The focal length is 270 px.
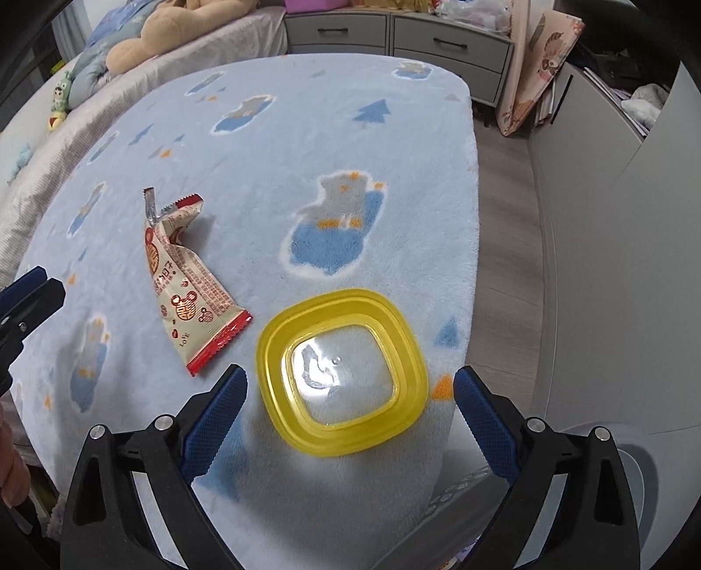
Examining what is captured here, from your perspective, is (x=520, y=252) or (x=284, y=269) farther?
(x=520, y=252)

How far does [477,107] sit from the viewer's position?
0.892 meters

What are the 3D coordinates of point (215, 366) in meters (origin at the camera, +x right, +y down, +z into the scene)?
(-0.074, 0.040, 0.131)

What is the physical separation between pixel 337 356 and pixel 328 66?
389mm

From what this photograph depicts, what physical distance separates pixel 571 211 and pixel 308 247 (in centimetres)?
75.7

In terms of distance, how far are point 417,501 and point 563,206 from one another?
834 mm

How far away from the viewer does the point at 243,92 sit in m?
0.264

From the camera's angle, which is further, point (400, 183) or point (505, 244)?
point (505, 244)

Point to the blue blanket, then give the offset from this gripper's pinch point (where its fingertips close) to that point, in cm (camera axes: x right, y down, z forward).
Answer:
(307, 132), offset (-4.0, -18.1, 7.9)

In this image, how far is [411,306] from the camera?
141 mm

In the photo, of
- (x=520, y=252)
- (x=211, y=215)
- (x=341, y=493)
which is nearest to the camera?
(x=341, y=493)

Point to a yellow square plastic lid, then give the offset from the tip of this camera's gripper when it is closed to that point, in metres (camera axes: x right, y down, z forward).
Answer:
[342,373], offset (-0.005, 0.003, 0.000)

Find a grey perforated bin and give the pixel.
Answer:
(635, 474)

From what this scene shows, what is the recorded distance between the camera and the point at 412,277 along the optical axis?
0.148 metres

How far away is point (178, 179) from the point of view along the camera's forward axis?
0.644 ft

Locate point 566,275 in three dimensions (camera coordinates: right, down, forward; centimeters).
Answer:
(54.4, -4.6, 51.8)

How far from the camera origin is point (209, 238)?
16.5cm

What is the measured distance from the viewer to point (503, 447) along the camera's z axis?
6.3 cm

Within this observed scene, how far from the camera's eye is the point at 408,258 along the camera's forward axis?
15.2 cm

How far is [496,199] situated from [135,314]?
3.059 ft
